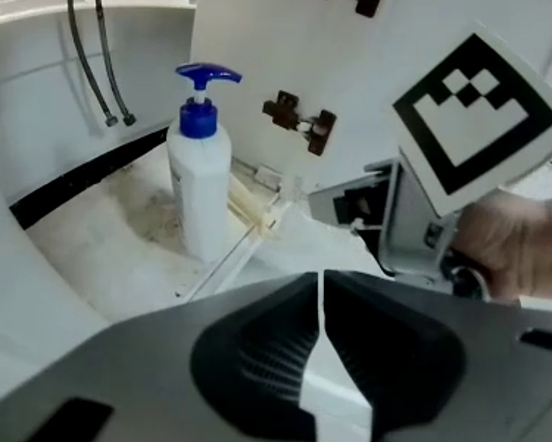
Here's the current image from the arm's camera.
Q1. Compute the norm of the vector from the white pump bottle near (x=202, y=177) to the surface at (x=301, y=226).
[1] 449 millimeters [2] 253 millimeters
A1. 1

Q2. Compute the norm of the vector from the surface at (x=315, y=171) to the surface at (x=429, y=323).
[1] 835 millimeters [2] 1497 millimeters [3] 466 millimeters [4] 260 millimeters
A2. 4

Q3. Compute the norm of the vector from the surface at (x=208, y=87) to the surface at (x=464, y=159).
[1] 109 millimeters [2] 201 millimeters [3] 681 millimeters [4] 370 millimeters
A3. 4

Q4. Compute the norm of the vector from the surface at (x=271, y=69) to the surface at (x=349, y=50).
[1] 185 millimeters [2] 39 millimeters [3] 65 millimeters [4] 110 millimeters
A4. 4

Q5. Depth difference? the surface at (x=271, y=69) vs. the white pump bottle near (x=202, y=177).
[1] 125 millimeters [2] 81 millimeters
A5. 2

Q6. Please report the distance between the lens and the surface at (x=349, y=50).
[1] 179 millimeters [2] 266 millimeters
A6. 1

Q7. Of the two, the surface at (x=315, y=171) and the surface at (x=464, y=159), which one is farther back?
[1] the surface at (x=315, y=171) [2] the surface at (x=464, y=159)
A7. 1

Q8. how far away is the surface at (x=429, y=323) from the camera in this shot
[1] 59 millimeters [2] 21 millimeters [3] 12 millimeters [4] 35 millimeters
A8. 1

